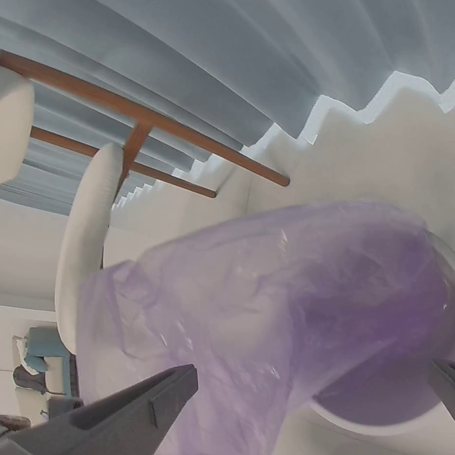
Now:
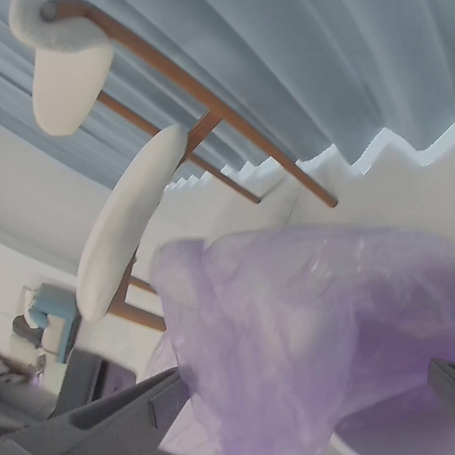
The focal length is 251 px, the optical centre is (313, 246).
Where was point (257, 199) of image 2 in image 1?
[213, 193]
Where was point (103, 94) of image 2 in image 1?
[36, 130]
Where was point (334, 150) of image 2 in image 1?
[277, 129]
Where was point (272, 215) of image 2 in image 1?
[231, 205]
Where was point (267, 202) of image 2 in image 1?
[223, 194]
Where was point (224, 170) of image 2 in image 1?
[174, 173]
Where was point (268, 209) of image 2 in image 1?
[225, 200]
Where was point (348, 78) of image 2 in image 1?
[273, 54]
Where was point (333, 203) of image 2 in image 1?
[285, 182]
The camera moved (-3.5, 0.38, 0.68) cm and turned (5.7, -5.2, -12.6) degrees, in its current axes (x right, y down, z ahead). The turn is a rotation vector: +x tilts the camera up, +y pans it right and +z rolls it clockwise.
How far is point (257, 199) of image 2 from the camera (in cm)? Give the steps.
In image 1: (213, 193)
Lens distortion: too large to triangulate
Estimated depth ≈ 89.4 cm
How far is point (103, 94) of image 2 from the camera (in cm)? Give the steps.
In image 1: (36, 130)
Lens distortion: too large to triangulate
Estimated depth ≈ 44.5 cm
